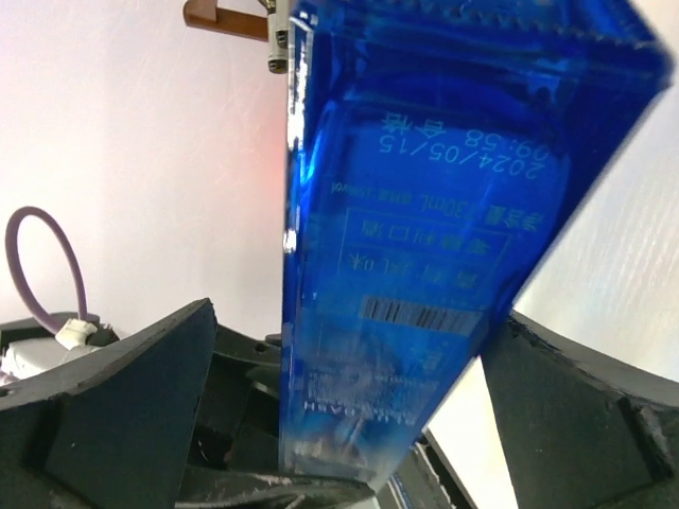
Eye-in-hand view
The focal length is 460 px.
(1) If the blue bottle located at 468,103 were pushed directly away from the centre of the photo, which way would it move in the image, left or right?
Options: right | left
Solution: right
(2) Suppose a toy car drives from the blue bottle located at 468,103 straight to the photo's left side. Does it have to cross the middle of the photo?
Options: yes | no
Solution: yes
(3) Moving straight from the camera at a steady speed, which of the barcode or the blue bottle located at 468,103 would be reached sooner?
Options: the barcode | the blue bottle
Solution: the blue bottle
